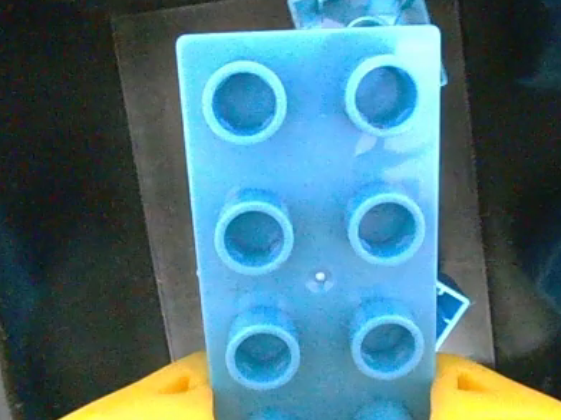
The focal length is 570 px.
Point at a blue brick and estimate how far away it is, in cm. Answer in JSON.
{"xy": [313, 125], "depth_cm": 6.9}
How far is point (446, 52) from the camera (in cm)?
15.9
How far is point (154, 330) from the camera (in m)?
0.161
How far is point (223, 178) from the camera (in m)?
0.069
